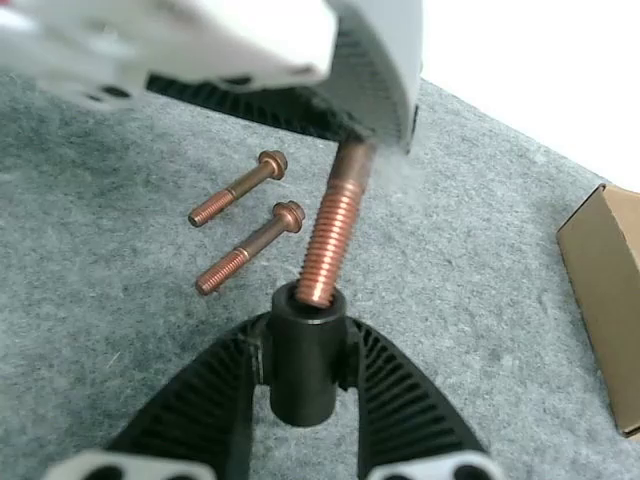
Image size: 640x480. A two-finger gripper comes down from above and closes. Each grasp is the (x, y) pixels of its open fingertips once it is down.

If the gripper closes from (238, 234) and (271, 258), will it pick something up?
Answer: Yes

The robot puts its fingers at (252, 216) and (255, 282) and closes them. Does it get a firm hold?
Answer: No

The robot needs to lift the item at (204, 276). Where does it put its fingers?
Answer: [[230, 231], [272, 270]]

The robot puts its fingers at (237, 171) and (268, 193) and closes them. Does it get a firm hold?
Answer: Yes

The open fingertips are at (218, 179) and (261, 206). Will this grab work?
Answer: Yes

